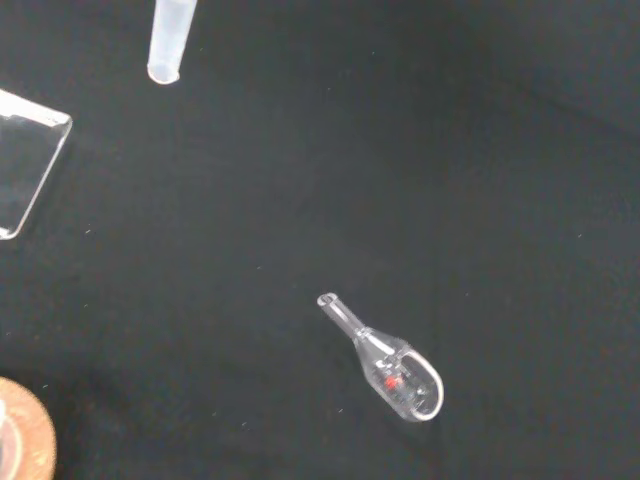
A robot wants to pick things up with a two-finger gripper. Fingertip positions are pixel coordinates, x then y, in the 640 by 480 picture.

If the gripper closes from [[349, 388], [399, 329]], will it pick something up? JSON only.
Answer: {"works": true}

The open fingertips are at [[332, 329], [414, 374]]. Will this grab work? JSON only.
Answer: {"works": false, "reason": "finger_hits_object"}

